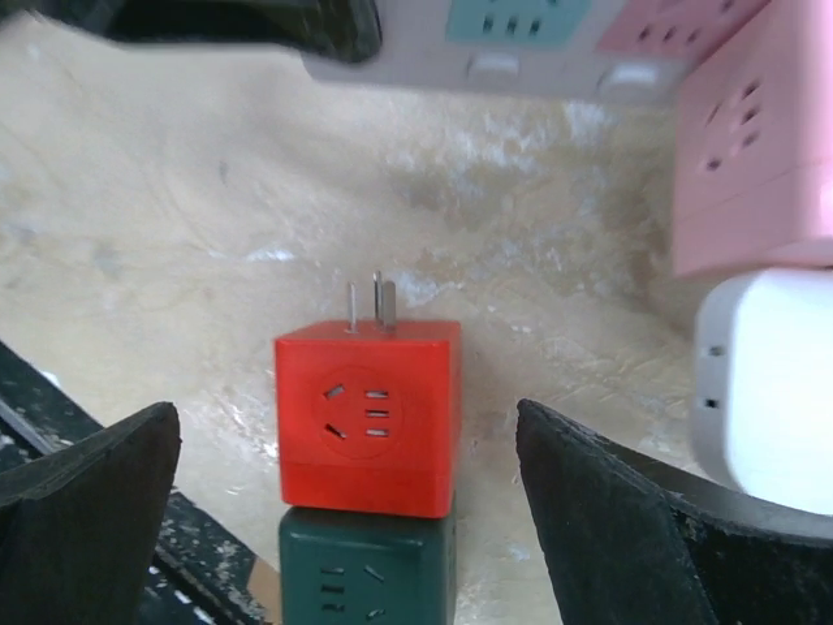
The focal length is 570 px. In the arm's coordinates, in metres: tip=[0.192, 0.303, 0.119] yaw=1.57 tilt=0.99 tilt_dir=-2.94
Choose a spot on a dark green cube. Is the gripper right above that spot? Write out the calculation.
Dark green cube: at (367, 563)
Where the gripper would land: (379, 417)
Offset right in the picture ≈ -0.005 m
Offset up in the picture ≈ -0.046 m
Picture right, in the arm's axes = (cos(yaw), sin(yaw)) = (cos(1.57), sin(1.57)) = (0.001, 1.000)
Picture up, in the arm's axes = (-sin(yaw), cos(yaw)) = (-1.000, 0.001)
Move = offset right × picture right + offset up × picture up = -0.005 × (0.001, 1.000) + (-0.046) × (-1.000, 0.001) = (0.046, -0.005) m
New position = tip + move = (0.192, 0.303) + (0.046, -0.005) = (0.238, 0.298) m
Distance to move = √(0.046² + (-0.005)²) = 0.046 m
Lined up (within 0.02 m)? 0.046 ≥ 0.02, so no
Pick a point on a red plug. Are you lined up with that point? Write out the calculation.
Red plug: at (367, 371)
Where the gripper would land: (379, 417)
Offset right in the picture ≈ -0.003 m
Offset up in the picture ≈ 0.015 m
Picture right, in the arm's axes = (cos(yaw), sin(yaw)) = (cos(1.57), sin(1.57)) = (0.001, 1.000)
Picture up, in the arm's axes = (-sin(yaw), cos(yaw)) = (-1.000, 0.001)
Move = offset right × picture right + offset up × picture up = -0.003 × (0.001, 1.000) + 0.015 × (-1.000, 0.001) = (-0.015, -0.003) m
New position = tip + move = (0.192, 0.303) + (-0.015, -0.003) = (0.177, 0.300) m
Distance to move = √((-0.015)² + (-0.003)²) = 0.015 m
Lined up (within 0.02 m)? 0.015 < 0.02, so yes
